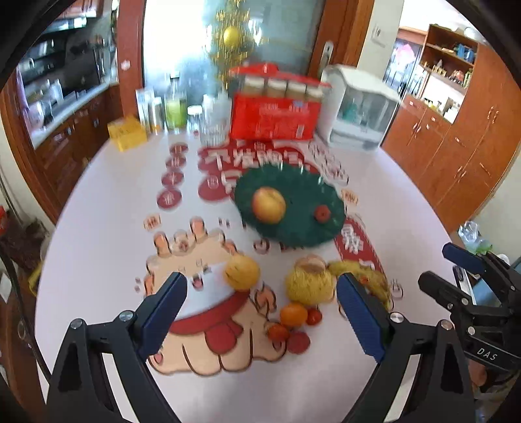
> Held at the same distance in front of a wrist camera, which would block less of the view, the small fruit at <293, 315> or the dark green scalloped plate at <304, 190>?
the small fruit
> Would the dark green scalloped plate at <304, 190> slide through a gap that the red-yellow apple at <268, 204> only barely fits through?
no
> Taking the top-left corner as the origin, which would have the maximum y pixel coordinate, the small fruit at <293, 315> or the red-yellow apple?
the small fruit
